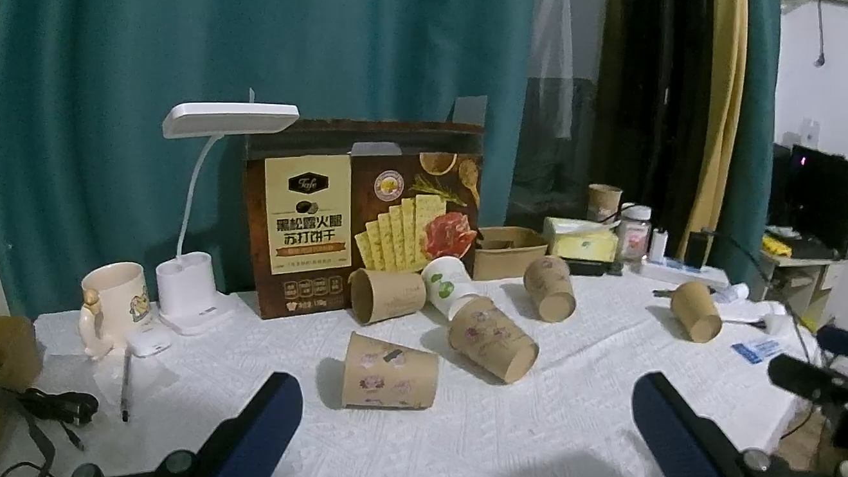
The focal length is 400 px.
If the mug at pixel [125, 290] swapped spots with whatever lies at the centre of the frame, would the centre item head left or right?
left
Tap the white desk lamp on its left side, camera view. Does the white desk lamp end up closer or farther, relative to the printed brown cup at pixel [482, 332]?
closer
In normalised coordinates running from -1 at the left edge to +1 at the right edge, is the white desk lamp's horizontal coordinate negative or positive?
negative
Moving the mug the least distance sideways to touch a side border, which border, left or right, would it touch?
left
